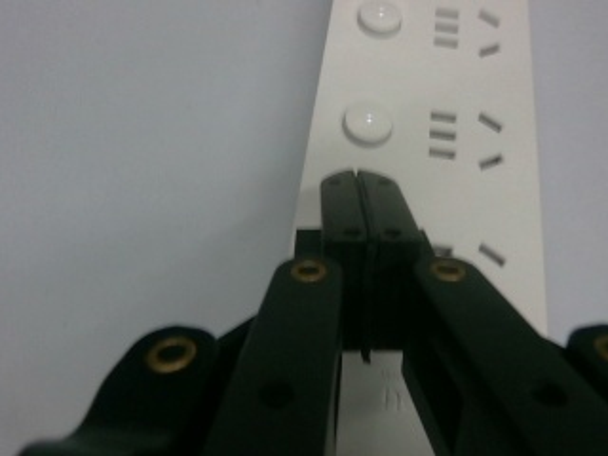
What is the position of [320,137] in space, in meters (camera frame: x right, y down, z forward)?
(0.005, -0.025, 0.112)

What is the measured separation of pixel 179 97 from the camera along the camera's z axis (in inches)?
6.38

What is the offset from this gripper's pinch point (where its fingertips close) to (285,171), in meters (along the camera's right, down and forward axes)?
(-0.022, -0.022, 0.039)

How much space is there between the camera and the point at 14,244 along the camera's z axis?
0.465 ft

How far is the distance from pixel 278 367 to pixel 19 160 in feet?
0.48

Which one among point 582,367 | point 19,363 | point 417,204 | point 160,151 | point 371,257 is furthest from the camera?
point 160,151

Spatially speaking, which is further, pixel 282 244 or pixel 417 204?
pixel 282 244

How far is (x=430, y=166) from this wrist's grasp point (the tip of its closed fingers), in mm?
25

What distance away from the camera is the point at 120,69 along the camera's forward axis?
0.17 m

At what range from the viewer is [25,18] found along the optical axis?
179 mm

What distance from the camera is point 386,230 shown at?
0.269ft

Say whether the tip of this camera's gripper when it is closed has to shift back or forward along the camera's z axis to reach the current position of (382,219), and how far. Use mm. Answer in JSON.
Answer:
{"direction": "back", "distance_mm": 25}

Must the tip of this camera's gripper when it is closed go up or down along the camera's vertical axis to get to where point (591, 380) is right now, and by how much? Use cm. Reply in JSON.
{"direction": "down", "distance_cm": 2.0}

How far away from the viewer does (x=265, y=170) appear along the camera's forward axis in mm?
150

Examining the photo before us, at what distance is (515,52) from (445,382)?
4.63 inches

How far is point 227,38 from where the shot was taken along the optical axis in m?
0.17

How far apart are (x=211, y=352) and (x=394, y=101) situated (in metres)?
0.10

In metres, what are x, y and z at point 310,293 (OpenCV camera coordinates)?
(0.001, 0.011, 0.070)

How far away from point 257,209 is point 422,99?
0.07m

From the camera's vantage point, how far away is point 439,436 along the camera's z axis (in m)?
0.07

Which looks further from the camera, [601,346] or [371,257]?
[371,257]

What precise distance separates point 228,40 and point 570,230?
152 millimetres

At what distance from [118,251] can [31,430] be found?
56 mm

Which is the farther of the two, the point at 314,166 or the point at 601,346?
the point at 314,166

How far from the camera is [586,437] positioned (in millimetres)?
44

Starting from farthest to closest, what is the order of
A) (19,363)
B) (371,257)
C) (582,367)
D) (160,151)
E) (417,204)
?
1. (160,151)
2. (19,363)
3. (417,204)
4. (371,257)
5. (582,367)

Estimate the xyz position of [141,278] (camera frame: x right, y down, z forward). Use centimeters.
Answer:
(-5.2, 1.6, 13.7)
